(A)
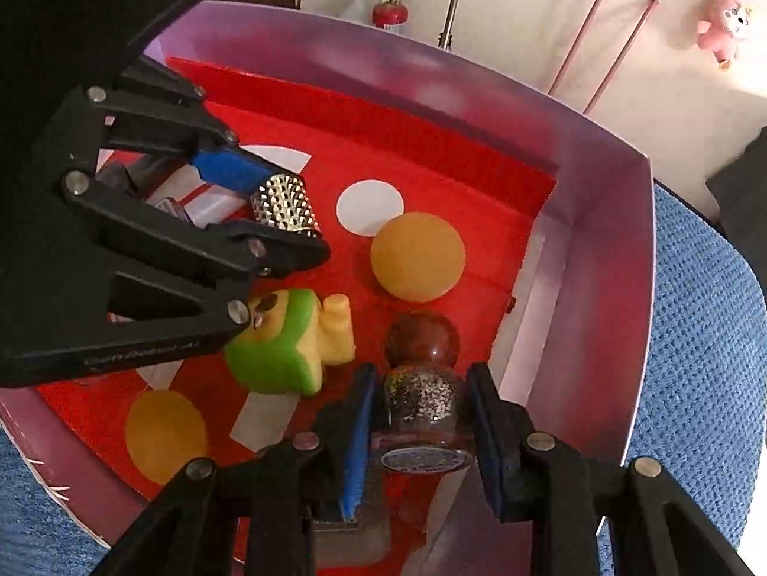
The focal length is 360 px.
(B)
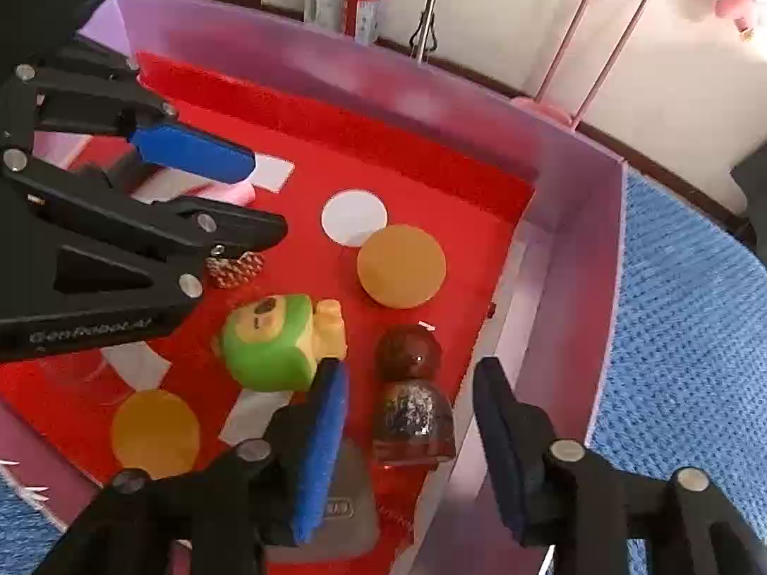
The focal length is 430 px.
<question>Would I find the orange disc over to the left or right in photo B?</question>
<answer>left</answer>
